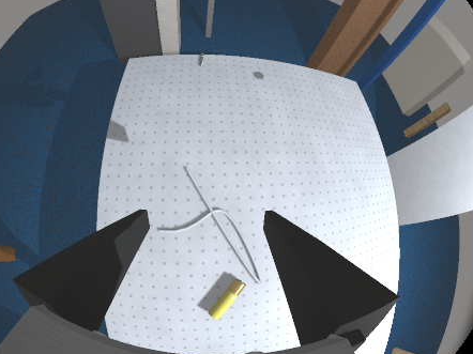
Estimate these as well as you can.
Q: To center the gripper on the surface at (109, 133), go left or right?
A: left
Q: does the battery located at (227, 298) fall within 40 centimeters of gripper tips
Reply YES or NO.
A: YES
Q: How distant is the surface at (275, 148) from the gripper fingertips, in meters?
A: 0.214 meters
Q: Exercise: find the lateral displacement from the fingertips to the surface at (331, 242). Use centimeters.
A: right 20.1 centimeters
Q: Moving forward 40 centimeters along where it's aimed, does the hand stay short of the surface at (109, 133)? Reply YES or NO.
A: NO
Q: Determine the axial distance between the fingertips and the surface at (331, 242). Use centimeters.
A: 11.0 centimeters
